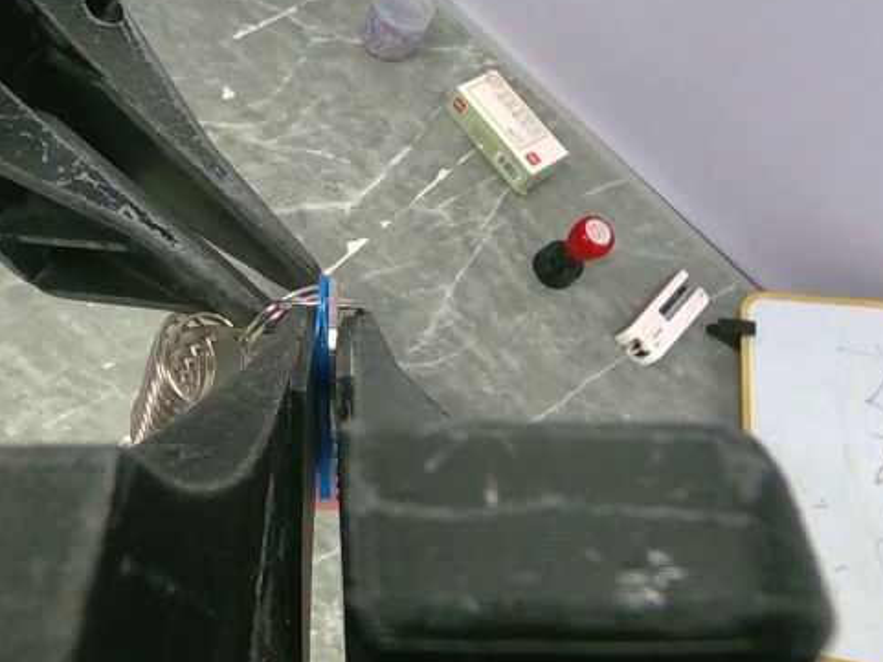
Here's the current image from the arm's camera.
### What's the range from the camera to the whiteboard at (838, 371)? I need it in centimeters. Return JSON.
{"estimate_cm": 61.0}

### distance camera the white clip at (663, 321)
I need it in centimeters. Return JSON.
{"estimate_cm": 62.8}

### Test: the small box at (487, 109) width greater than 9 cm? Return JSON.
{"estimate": false}

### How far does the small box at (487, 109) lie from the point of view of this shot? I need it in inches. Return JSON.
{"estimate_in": 26.4}

